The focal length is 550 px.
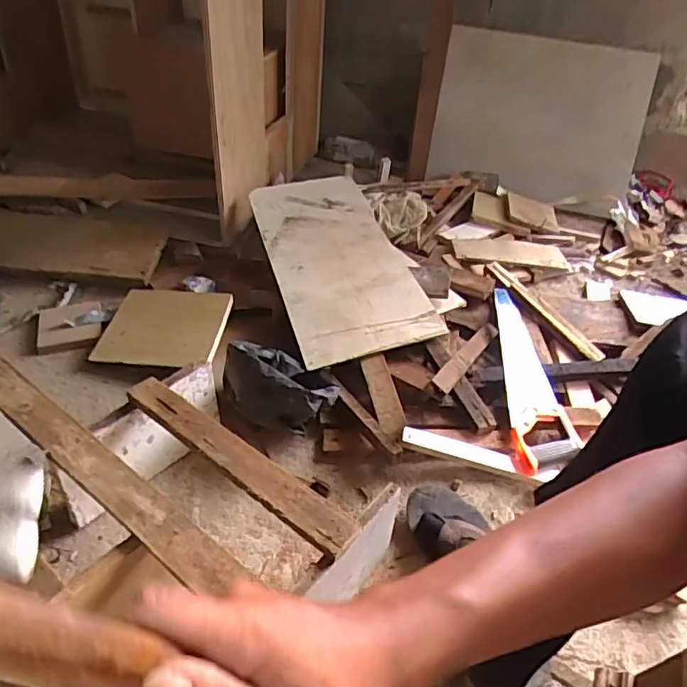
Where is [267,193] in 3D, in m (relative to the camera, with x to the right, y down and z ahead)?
(-0.174, -0.346, 1.265)

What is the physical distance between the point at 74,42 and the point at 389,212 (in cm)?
132.0

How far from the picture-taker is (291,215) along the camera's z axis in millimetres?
1228

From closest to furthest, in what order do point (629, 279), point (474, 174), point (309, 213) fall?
1. point (309, 213)
2. point (629, 279)
3. point (474, 174)

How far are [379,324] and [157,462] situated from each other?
17.99 inches

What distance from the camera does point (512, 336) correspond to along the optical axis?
115.6 cm

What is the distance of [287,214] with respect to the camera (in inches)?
48.41

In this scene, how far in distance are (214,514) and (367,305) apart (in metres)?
0.479

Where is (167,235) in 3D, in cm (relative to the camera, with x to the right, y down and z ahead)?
(-42.1, -26.0, 131.5)

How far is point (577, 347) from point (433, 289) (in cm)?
31.0

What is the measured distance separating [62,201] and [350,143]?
3.044ft

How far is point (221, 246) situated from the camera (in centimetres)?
128.5

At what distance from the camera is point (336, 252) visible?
3.801 ft

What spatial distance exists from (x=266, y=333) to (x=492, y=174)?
1.007m

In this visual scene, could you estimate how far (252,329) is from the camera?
1017 mm

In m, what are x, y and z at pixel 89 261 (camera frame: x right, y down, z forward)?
(-0.555, -0.179, 1.200)

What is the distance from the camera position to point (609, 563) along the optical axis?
30.5 centimetres

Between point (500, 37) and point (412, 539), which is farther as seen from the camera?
point (500, 37)

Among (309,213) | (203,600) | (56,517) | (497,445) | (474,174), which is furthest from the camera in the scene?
(474,174)

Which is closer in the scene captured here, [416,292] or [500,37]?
[416,292]

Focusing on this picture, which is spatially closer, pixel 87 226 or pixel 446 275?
pixel 446 275

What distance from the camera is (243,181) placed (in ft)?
4.276

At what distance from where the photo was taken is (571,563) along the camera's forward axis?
0.300 meters
